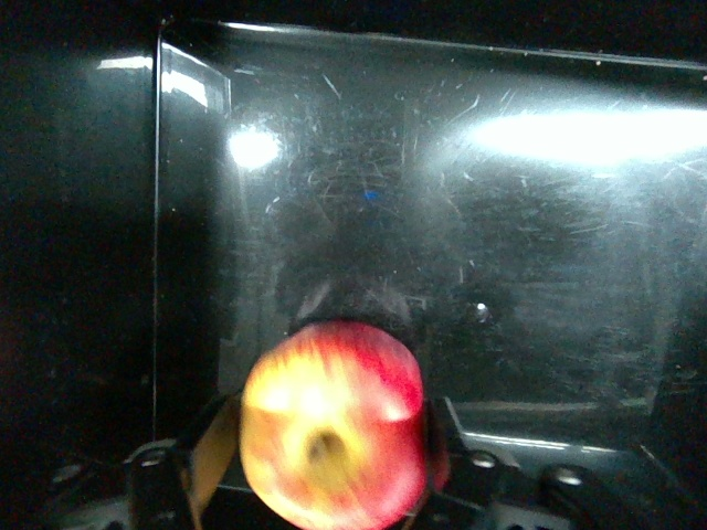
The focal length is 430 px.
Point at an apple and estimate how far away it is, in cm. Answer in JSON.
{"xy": [333, 446], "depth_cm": 13.3}
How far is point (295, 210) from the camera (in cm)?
18.6
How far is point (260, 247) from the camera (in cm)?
19.1
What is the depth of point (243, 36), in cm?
17.4
